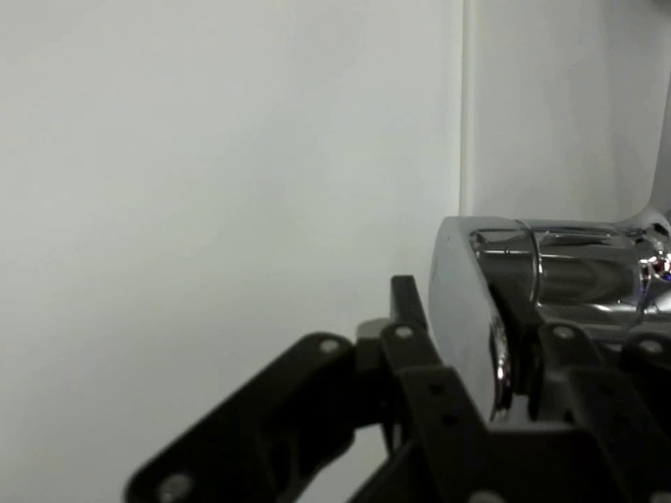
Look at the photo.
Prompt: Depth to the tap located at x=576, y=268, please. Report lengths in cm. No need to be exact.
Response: About 22 cm.

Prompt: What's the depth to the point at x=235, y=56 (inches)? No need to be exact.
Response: That's 12 in.

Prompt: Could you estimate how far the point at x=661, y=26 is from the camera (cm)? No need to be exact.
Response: 33 cm, roughly.

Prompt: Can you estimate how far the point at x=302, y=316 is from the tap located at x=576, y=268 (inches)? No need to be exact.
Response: Straight line: 6 in.

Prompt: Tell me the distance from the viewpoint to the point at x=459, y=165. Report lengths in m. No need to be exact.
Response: About 0.31 m from the camera.

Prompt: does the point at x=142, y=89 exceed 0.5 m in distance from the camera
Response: no

